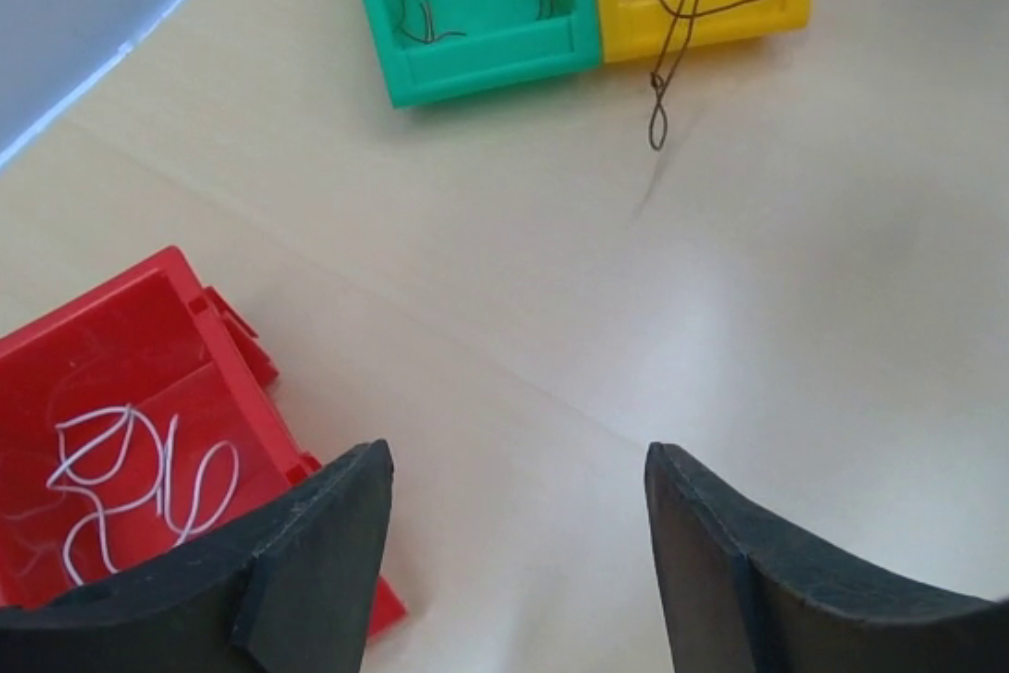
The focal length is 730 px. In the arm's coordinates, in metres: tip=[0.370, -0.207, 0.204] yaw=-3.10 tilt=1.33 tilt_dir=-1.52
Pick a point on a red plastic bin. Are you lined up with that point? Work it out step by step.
Red plastic bin: pixel (152, 341)
Where the gripper would land, going straight down: (564, 596)
Error right in the image: about -0.185 m
Error up in the image: about 0.109 m
Image right, in the arm's axes = (cos(yaw), sin(yaw)) = (cos(-3.10), sin(-3.10)) = (-0.999, -0.042)
Image up, in the arm's axes = (-sin(yaw), cos(yaw)) = (0.042, -0.999)
Move = error right * image right + error up * image up = -0.185 * (-0.999, -0.042) + 0.109 * (0.042, -0.999) = (0.189, -0.101) m
Goal = tip + move = (0.370, -0.207) + (0.189, -0.101) = (0.559, -0.308) m
Distance to move = sqrt(0.189^2 + (-0.101)^2) = 0.214 m
Lined up (within 0.02 m)? 0.214 >= 0.02, so no
